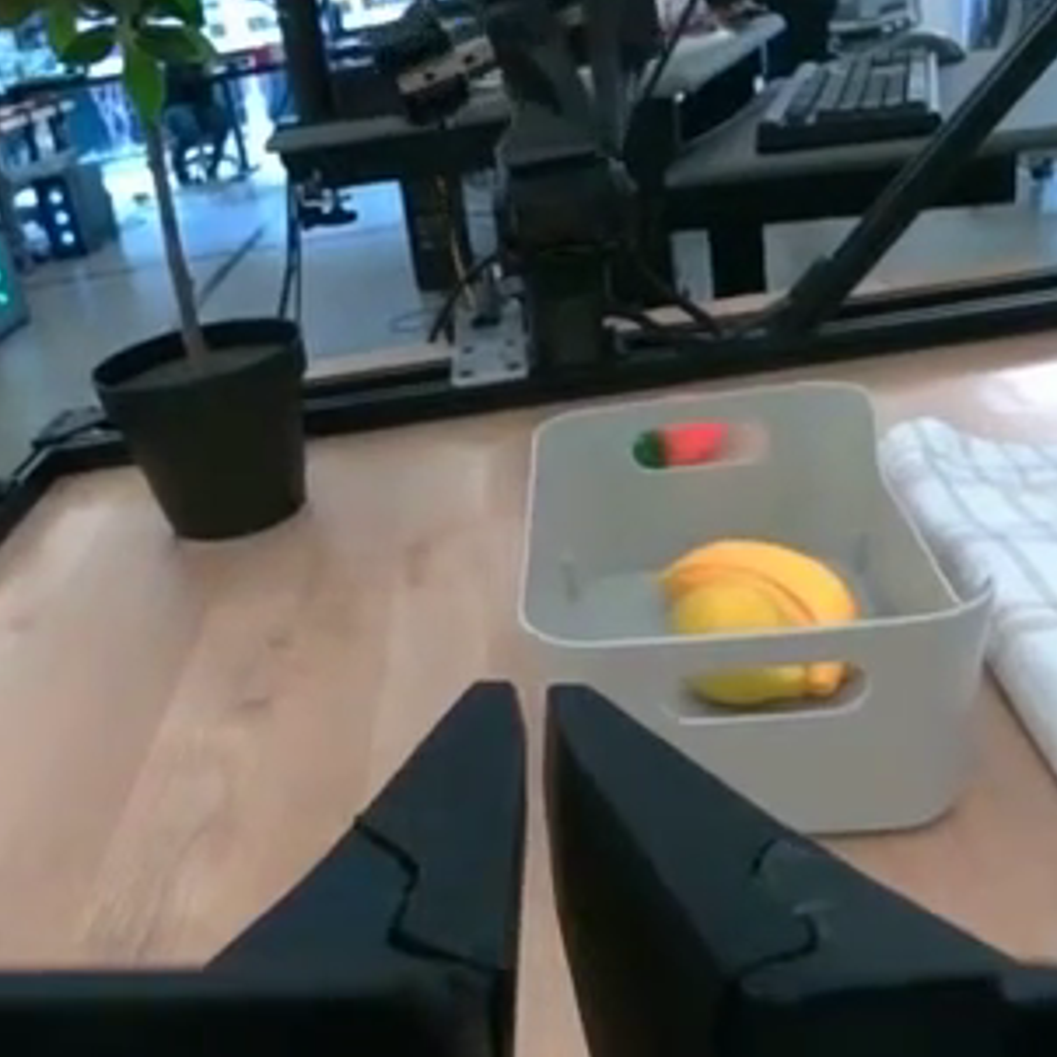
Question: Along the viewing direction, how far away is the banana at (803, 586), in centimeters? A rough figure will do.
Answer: 42 cm

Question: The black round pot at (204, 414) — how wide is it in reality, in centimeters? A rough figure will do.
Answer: 9 cm

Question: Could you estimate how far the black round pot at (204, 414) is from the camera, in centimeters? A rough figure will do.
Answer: 60 cm

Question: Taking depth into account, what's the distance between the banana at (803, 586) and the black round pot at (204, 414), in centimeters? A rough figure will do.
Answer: 33 cm

